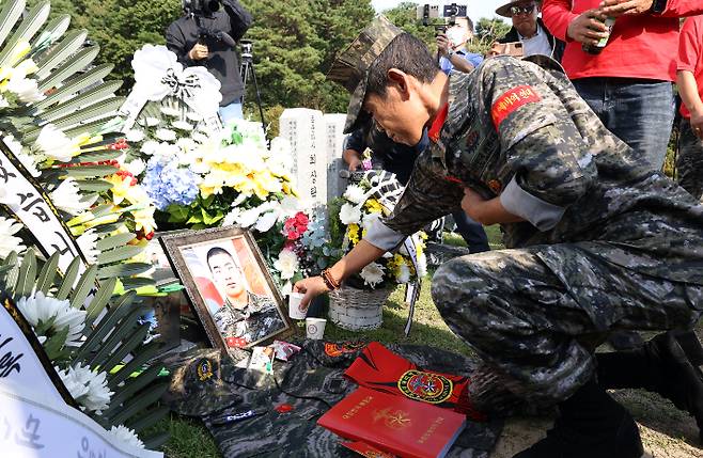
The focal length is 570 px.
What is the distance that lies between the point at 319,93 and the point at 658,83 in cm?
2586

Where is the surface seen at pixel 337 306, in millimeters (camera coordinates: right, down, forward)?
(-87, 471, 3461)

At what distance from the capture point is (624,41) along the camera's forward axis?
247 cm

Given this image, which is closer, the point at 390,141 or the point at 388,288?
the point at 388,288

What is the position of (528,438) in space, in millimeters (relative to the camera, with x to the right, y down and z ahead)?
(707, 838, 2293)

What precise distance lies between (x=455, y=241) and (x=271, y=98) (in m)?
21.9

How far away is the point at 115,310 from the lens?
1.58 meters

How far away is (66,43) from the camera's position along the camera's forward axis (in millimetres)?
1798

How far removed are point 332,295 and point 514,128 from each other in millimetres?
1947

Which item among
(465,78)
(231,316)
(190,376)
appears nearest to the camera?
(465,78)

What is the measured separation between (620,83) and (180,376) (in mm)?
2284

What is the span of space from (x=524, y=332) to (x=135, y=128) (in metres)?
2.43

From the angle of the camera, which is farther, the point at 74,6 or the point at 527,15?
the point at 74,6

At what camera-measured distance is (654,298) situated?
1865mm

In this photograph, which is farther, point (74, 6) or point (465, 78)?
point (74, 6)

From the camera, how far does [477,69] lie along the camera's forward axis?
1978mm

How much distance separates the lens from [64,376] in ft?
4.07

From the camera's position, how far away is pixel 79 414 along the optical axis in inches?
44.2

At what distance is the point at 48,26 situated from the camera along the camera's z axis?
1848 millimetres

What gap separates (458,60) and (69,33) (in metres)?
3.38

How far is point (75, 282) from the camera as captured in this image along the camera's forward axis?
1.56 metres

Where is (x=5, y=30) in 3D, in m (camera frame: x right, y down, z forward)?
(-0.98, -0.56, 1.62)

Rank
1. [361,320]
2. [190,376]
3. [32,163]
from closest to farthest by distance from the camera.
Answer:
[32,163], [190,376], [361,320]
